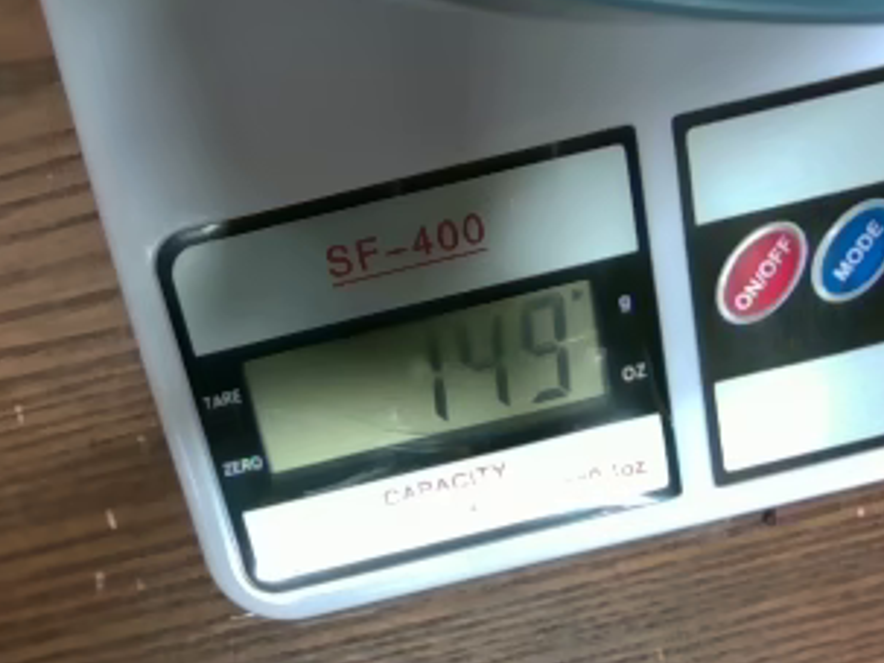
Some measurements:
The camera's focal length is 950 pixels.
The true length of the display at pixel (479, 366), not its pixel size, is 0.051 m.
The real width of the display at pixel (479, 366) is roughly 0.017 m.
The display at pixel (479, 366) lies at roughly 0.139 m from the camera.
